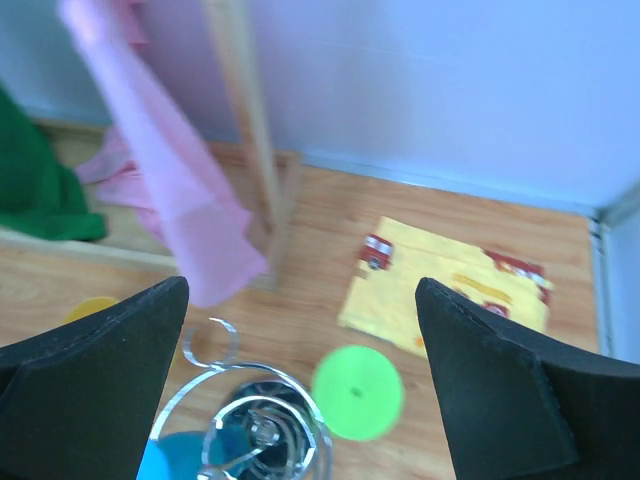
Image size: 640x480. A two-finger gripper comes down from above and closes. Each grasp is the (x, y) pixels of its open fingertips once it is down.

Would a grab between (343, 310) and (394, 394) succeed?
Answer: No

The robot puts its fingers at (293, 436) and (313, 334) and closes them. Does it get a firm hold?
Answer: No

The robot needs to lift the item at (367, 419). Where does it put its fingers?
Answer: [[325, 352], [385, 438]]

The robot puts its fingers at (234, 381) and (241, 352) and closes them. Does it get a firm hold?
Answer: Yes

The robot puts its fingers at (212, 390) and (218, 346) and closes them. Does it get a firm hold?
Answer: Yes

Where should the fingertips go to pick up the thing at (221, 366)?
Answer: [[230, 379], [233, 358]]

